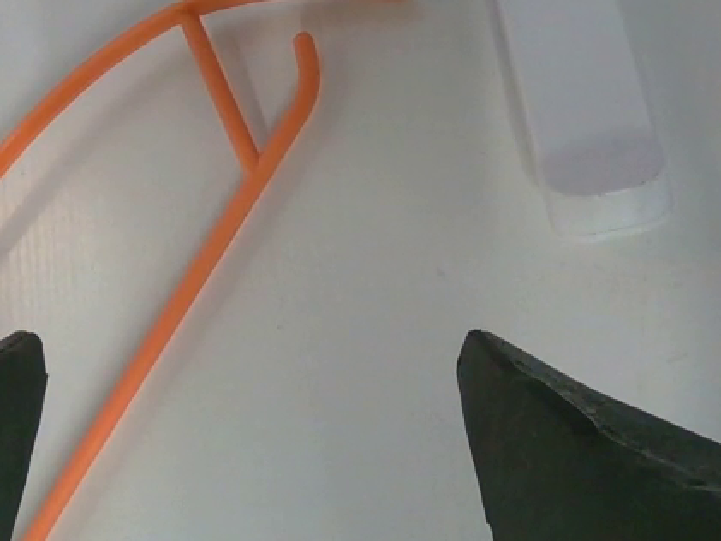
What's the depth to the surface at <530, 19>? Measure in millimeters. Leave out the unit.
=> 228
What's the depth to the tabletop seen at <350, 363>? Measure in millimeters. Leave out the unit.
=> 228
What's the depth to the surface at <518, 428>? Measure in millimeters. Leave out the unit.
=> 120
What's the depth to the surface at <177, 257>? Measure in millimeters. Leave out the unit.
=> 240
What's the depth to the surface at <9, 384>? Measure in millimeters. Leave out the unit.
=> 119
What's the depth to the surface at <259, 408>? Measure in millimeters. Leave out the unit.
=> 231
